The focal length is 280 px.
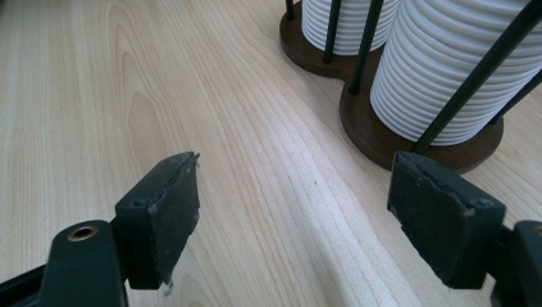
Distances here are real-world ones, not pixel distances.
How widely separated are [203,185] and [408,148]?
13.7 cm

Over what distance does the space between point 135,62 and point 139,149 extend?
100 millimetres

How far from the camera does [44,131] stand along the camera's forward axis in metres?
0.22

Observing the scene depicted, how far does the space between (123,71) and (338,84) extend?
0.630ft

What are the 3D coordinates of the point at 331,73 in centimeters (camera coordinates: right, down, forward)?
(4.9, -6.5, 22.6)

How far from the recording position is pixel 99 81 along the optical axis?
9.75 inches

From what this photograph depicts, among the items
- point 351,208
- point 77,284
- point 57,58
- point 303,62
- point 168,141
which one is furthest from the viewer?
point 57,58

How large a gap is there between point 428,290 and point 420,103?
102 mm

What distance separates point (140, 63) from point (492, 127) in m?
0.28

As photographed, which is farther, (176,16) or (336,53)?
(176,16)

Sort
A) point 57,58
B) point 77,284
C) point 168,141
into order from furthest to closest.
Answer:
1. point 57,58
2. point 168,141
3. point 77,284

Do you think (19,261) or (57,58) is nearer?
(19,261)

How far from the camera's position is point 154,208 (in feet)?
0.22

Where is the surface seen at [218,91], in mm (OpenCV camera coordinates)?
(-44, -51, 231)

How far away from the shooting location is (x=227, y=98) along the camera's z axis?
8.92 inches

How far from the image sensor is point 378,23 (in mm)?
204

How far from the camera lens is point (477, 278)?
0.07m

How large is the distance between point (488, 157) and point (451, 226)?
5.61 inches

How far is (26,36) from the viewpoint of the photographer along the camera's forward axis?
0.949 feet

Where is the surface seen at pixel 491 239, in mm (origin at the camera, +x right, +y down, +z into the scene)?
(51, 20, 64)

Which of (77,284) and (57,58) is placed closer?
(77,284)

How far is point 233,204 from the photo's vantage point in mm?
179

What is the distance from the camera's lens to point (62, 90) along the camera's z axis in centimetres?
24.5
